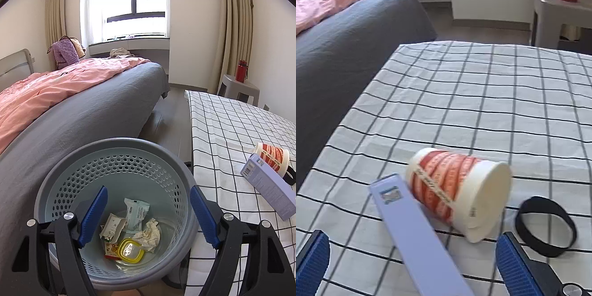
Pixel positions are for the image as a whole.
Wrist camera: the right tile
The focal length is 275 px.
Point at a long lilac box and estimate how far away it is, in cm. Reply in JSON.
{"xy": [427, 262], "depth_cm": 18.6}
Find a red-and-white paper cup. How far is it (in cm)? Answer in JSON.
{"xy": [458, 191], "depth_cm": 20.7}
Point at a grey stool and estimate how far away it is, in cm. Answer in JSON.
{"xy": [569, 17], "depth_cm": 70.2}
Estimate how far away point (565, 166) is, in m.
0.27
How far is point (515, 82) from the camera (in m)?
0.41
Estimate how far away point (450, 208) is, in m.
0.21
